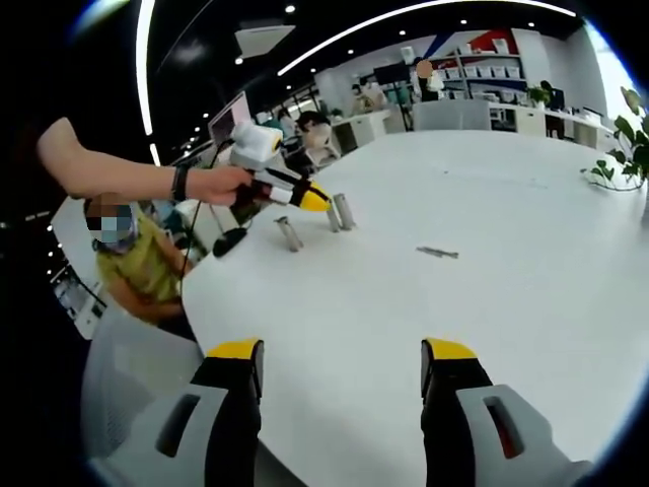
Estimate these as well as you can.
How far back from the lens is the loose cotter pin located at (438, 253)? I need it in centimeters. About 26.2 centimeters.
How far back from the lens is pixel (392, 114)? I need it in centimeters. About 334.6 centimeters.
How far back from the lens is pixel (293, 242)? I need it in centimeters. About 37.6 centimeters.
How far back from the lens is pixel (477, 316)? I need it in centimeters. About 17.4 centimeters.
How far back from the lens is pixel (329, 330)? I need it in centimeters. About 22.7 centimeters.
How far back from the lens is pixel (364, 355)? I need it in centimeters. About 18.9 centimeters.
